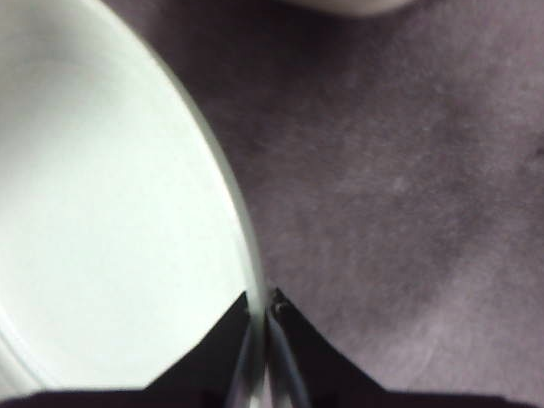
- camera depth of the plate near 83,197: 18 cm
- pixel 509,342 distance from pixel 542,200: 6 cm
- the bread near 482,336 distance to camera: Not in view
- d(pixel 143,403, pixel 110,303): 14 cm
